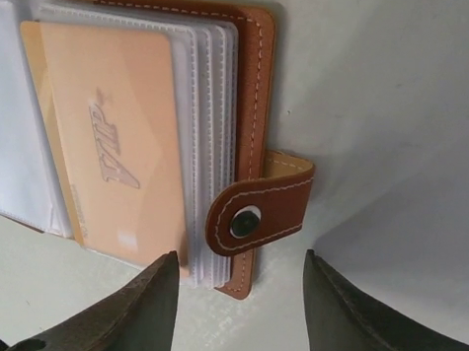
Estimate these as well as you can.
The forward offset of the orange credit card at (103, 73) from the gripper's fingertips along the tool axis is 0.031 meters.
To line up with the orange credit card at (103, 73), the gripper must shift left.
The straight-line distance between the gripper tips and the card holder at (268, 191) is 0.046 meters.
